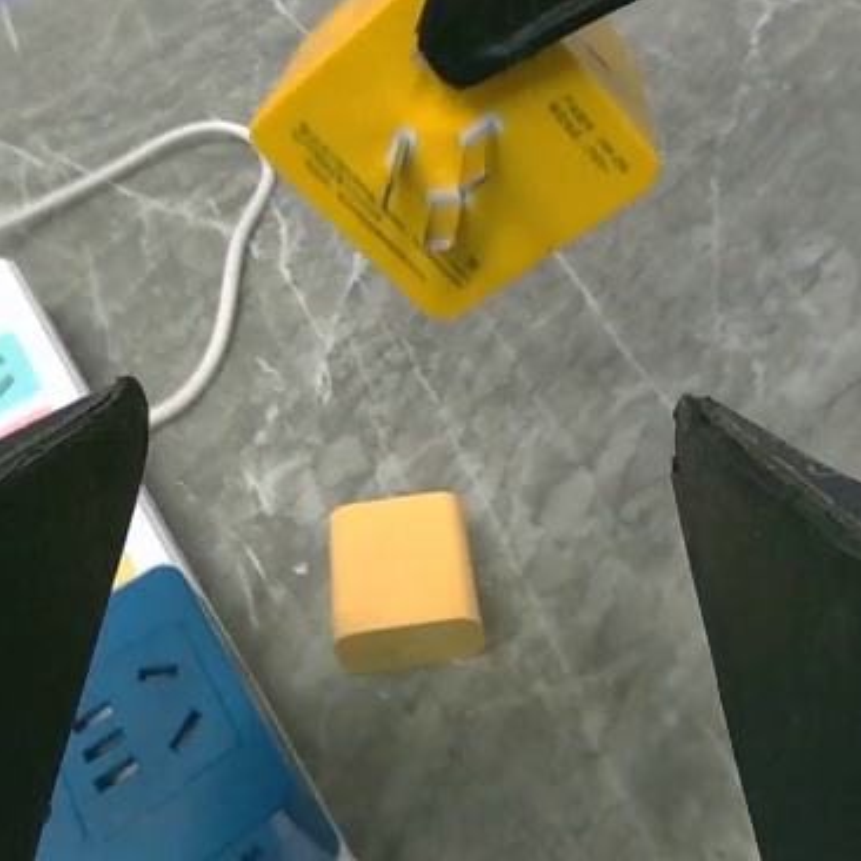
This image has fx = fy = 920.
From the camera's view, would pushing the blue block seen at 177,772 on its left side make it slide toward the yellow cube adapter seen at 403,568? -> Yes.
If the camera were focused on the blue block seen at 177,772, would switching to the yellow cube adapter seen at 403,568 mean focusing farther away? -> Yes.
If you ran a tape measure from the lens to each object, which of the yellow cube adapter seen at 403,568 or the blue block seen at 177,772 would give the smaller reading? -> The blue block.
With the camera turned upside down around its lens axis, which side of the blue block seen at 177,772 would the yellow cube adapter seen at 403,568 be on, left or right? -> Left.
